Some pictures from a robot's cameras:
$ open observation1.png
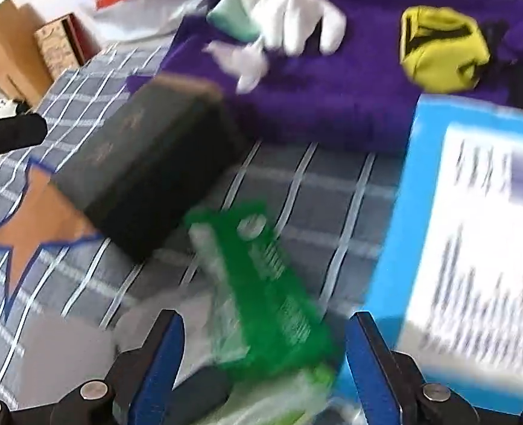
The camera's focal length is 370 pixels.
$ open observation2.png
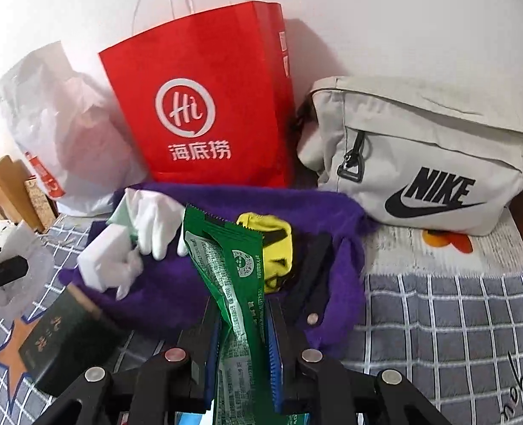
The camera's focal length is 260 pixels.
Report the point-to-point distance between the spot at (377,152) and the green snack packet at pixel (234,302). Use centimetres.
About 25.4 cm.

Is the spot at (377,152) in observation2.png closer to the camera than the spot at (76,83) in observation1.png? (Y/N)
Y.

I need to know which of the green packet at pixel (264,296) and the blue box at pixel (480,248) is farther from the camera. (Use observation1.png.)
The green packet.

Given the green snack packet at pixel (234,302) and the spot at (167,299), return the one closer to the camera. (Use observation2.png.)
The green snack packet at pixel (234,302).

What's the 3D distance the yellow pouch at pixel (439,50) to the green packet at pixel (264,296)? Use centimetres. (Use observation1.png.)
About 21.4 cm.

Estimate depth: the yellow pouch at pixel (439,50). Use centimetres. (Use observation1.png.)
About 23.4 cm.

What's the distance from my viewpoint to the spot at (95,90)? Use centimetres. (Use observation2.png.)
About 41.9 cm.

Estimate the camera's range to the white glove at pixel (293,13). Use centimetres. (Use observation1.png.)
About 30.5 cm.

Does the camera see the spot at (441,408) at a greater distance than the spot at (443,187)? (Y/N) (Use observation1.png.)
N.

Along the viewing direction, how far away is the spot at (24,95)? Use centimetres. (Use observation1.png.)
About 87.9 cm.

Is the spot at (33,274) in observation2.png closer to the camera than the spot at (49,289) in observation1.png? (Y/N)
Y.

